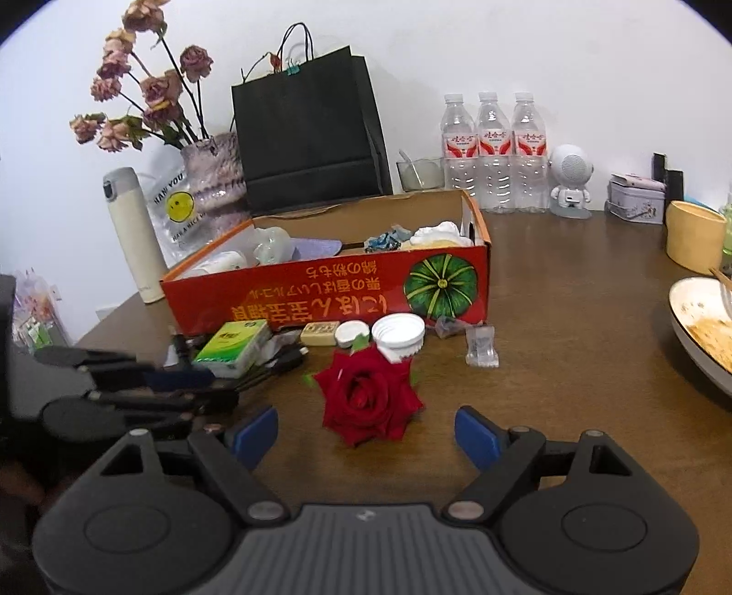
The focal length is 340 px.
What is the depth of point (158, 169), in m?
0.691
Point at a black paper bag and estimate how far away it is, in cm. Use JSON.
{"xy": [309, 129], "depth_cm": 49.5}
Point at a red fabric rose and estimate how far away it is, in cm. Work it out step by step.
Location: (372, 399)
Endpoints: (360, 350), (377, 436)
Size in pixels = √((377 − 360)² + (436 − 350)²) = 88 px
Actual size ≈ 5.0 cm
Distance = focal length × actual size / size in pixels = 340 × 5.0 / 88 = 19.3 cm
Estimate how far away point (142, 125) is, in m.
0.487
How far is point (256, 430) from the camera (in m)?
0.110
